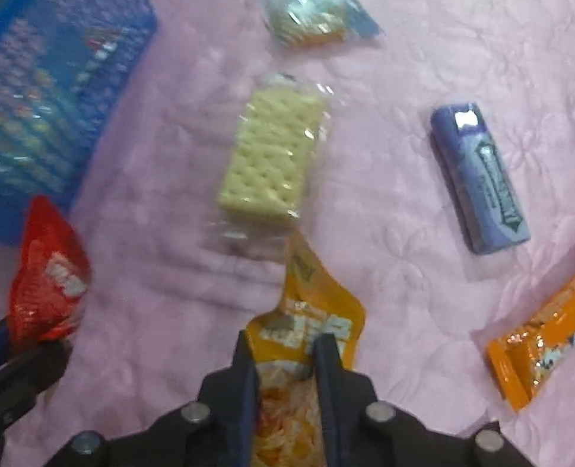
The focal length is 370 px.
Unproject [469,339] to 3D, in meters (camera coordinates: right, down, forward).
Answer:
(0.072, 0.041, 0.127)

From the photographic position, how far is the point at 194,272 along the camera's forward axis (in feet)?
0.514

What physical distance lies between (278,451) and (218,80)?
0.606 feet

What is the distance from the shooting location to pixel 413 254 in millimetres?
141

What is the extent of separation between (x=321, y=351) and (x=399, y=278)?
5.3 cm

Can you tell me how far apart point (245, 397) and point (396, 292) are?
7.8 cm

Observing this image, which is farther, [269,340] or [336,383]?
[269,340]

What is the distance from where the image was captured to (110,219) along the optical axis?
0.575 ft

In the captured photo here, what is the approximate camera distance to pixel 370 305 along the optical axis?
138 mm

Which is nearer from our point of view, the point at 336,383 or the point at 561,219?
the point at 336,383

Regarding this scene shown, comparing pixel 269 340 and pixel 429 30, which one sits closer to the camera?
pixel 269 340

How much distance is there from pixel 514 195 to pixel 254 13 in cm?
19.0

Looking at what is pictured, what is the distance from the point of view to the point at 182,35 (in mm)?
215

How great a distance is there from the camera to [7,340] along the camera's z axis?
10.5 cm

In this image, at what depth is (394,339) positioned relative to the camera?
0.132 meters

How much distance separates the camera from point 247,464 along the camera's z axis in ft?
0.222

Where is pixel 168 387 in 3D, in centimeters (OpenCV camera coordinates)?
(-5.1, 6.6, 14.1)
